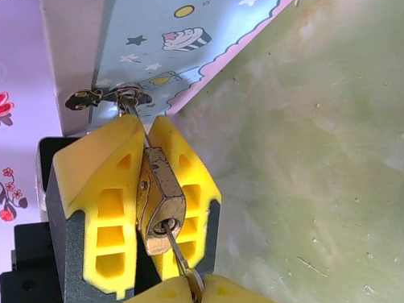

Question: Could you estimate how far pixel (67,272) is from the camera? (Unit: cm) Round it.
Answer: 10

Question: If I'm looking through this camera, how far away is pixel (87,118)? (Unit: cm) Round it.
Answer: 16

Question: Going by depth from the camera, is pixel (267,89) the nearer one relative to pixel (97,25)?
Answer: No.

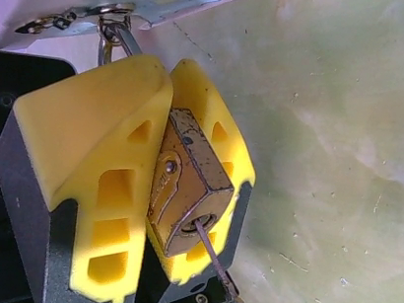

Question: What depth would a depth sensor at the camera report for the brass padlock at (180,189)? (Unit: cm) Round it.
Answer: 9

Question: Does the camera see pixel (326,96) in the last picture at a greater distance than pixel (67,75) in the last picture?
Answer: No.

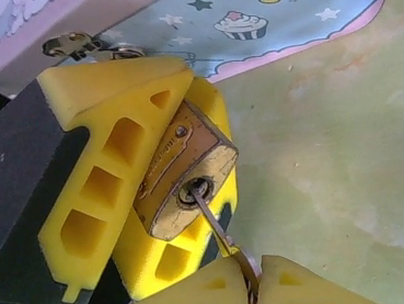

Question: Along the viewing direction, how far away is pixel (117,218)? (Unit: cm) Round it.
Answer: 11

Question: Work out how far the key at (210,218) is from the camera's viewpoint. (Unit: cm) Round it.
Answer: 11

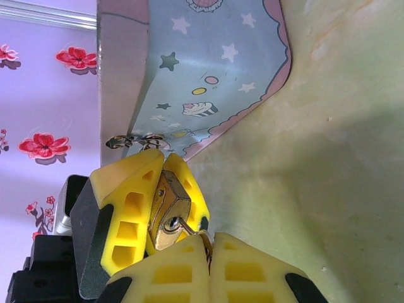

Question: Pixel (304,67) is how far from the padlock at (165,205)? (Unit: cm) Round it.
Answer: 8

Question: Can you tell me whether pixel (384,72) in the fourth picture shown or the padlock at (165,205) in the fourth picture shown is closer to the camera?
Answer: pixel (384,72) in the fourth picture shown

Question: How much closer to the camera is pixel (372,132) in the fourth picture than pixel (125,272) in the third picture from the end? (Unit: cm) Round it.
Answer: 3

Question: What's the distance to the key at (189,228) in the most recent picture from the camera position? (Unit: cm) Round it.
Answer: 12

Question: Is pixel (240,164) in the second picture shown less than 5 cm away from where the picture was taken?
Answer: No.

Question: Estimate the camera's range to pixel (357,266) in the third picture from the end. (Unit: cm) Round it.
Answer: 12

